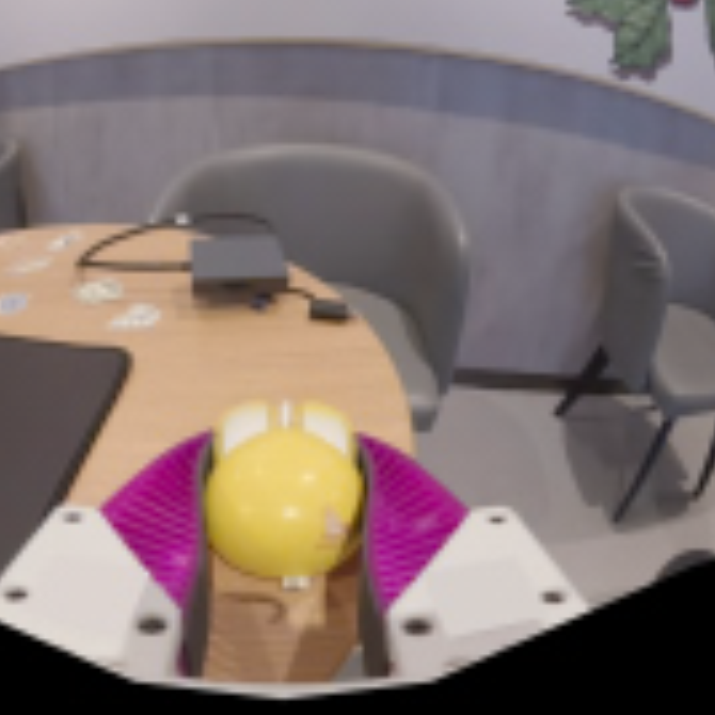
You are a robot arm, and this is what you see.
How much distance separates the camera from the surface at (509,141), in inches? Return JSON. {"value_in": 45.8}
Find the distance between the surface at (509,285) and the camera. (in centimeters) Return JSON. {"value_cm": 143.5}
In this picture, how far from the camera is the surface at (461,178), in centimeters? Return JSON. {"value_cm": 124.2}
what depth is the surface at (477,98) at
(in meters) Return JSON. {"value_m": 1.100}
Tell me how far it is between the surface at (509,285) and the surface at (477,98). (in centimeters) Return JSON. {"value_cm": 58.9}
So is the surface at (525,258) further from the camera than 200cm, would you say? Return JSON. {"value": false}
